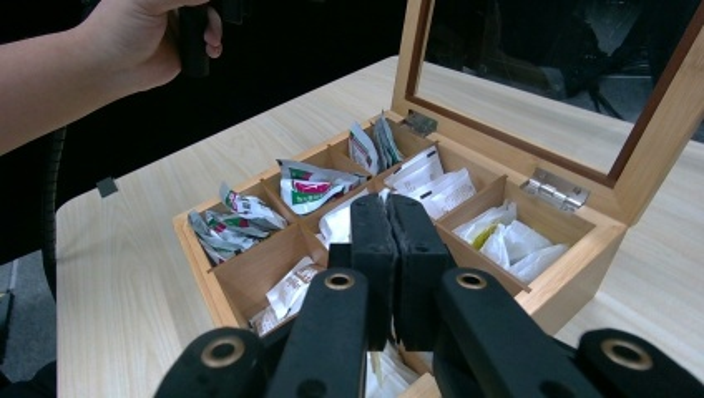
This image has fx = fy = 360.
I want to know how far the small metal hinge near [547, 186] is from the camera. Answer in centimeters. ~25.0 cm
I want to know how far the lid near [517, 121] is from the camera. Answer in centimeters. ~27.2 cm
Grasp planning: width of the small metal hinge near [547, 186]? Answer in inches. ~0.7 in
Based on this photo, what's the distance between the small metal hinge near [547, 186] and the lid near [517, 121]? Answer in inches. ~2.2 in
